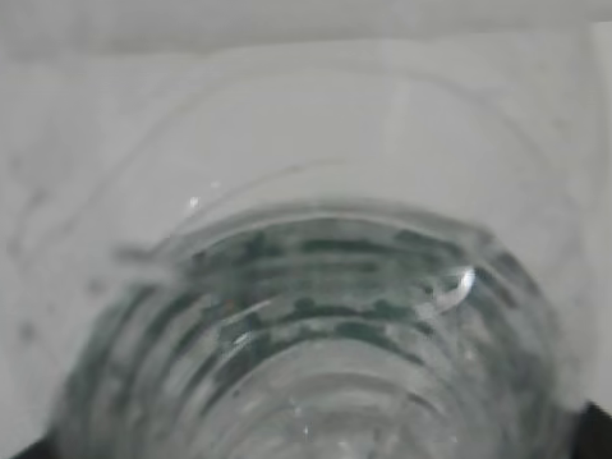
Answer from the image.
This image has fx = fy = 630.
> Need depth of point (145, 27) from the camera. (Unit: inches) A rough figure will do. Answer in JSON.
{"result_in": 15}
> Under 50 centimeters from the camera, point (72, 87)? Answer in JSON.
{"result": true}
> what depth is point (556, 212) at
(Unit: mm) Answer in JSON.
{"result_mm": 227}
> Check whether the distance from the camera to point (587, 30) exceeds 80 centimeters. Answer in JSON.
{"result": false}
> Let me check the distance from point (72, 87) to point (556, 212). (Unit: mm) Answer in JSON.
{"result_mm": 250}
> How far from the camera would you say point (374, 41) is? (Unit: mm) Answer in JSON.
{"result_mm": 354}
